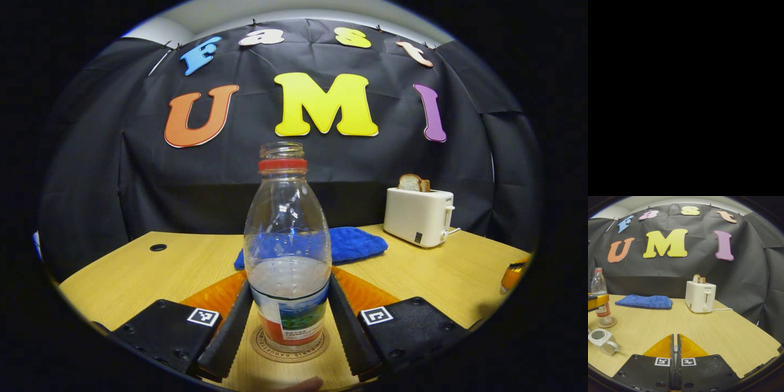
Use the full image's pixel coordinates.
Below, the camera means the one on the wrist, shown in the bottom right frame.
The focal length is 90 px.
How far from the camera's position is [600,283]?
187 mm

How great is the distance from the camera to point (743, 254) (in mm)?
550

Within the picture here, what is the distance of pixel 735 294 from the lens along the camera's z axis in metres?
0.65

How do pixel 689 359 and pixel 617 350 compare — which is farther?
pixel 617 350

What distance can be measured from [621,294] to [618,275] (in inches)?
8.17

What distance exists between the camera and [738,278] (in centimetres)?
61.0

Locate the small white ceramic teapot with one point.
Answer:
(602, 337)

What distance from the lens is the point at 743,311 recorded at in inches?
25.14

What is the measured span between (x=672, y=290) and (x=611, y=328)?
525 mm

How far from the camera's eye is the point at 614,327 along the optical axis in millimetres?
228

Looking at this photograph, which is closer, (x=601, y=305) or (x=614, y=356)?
(x=614, y=356)

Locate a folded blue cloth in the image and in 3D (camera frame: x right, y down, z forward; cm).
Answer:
(644, 301), at (-24.8, 4.7, 50.2)

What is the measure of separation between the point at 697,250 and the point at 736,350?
0.68 metres

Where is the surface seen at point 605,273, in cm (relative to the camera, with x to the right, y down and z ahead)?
(-81.0, -27.1, 63.0)

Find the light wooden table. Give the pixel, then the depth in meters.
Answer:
(665, 326), 0.303 meters

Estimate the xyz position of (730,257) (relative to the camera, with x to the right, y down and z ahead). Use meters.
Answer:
(0.344, -0.313, 0.570)

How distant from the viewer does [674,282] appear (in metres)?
0.66

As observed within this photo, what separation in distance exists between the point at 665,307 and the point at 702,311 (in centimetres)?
19.9

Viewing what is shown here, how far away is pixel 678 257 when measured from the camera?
61.9cm
